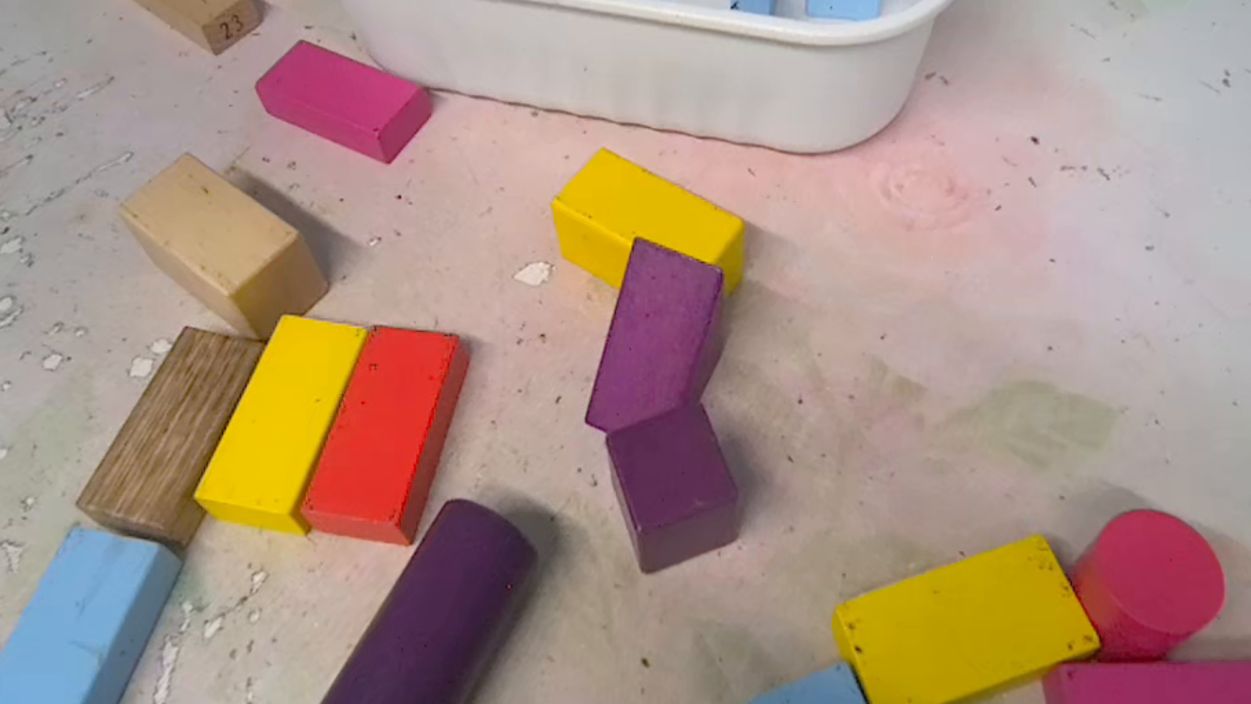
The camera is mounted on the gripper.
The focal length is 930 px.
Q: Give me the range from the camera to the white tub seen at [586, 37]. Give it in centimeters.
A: 32.1cm.
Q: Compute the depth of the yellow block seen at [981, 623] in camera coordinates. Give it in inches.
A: 9.3in.
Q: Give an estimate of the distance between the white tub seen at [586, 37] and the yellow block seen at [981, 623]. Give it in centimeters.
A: 21.0cm.
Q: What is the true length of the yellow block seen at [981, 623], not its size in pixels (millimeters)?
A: 60mm.
